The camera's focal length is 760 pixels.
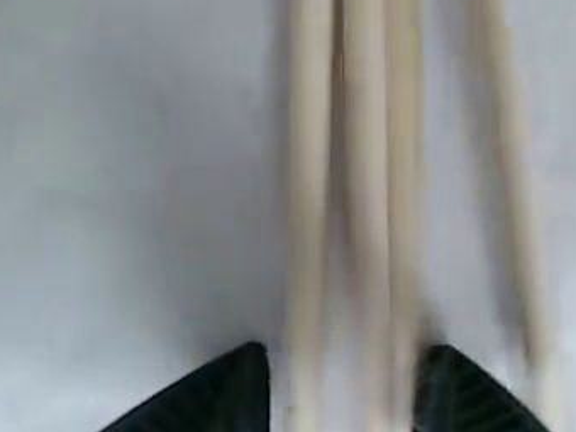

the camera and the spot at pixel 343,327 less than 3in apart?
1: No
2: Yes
1
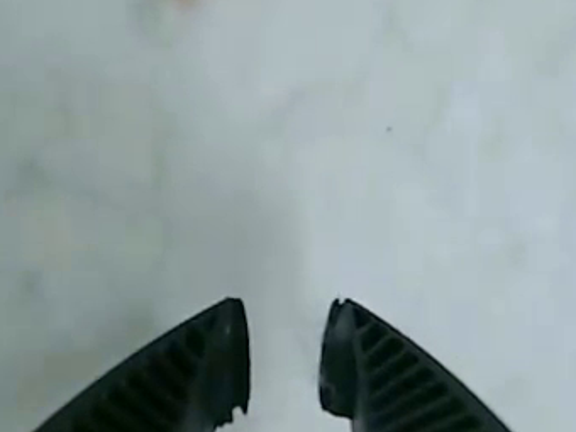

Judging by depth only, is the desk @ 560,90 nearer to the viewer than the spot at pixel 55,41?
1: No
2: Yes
1
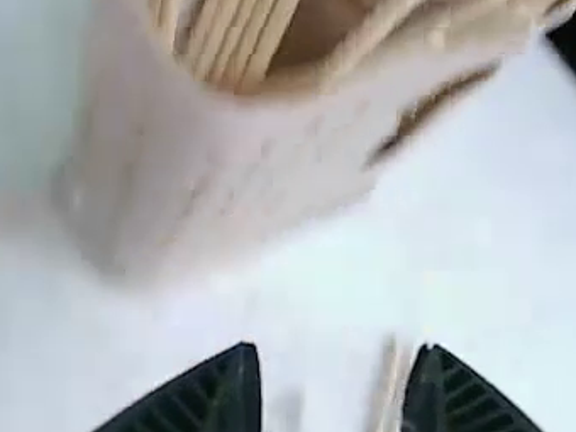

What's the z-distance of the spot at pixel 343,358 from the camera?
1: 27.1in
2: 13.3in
2
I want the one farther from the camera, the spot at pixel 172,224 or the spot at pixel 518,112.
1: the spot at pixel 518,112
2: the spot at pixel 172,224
1
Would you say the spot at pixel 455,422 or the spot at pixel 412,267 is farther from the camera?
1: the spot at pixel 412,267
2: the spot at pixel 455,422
1
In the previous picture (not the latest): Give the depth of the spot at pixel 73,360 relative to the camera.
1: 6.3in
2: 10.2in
1
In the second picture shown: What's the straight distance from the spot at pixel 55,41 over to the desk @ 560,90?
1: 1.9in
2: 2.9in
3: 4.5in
3
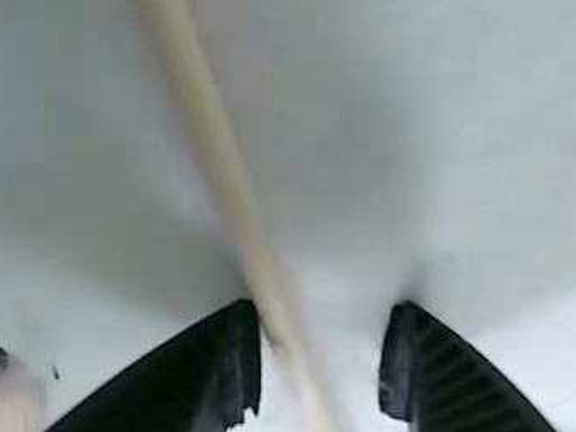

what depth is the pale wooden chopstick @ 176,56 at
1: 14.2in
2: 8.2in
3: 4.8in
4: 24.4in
3
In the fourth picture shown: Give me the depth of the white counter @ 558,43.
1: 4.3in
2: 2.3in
1
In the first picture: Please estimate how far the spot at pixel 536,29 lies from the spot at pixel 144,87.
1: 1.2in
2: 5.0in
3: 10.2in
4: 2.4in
4
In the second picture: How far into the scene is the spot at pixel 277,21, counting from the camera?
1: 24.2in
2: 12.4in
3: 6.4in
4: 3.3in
3
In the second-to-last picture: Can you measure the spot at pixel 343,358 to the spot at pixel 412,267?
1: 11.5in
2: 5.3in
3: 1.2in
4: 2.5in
4
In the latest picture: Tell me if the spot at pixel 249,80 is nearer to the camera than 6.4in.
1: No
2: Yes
2
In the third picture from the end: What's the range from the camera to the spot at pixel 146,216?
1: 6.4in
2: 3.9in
1
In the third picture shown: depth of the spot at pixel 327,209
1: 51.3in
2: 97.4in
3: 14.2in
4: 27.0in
3
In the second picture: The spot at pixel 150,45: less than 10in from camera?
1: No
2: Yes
2
